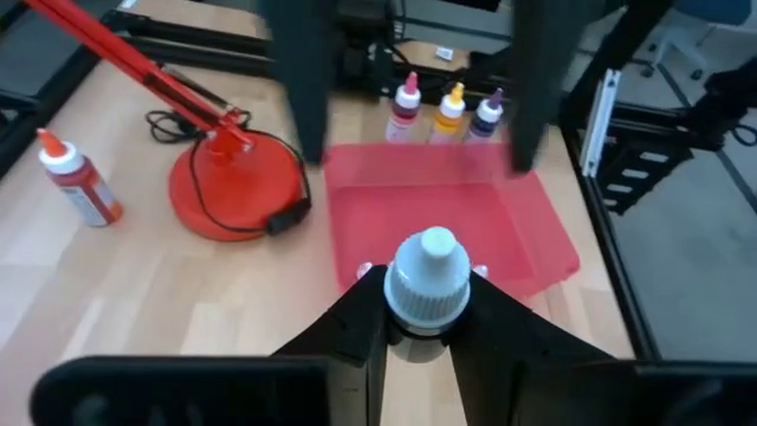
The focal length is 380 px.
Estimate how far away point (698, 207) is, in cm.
183.2
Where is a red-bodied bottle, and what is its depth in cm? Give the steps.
Location: (77, 184)
Edges: (38, 129), (111, 222)
Size in the image = √((111 − 38)² + (222 − 129)²) = 118 px
Physical size ≈ 11.5 cm
Depth = focal length × physical size ÷ size in the image = 380 × 11.5 ÷ 118 = 37.0 cm
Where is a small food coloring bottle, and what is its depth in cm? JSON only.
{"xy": [427, 278], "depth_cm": 7.5}
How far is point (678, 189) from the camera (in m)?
1.887
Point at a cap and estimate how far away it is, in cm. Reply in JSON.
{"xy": [416, 329], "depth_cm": 8.4}
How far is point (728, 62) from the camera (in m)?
2.609
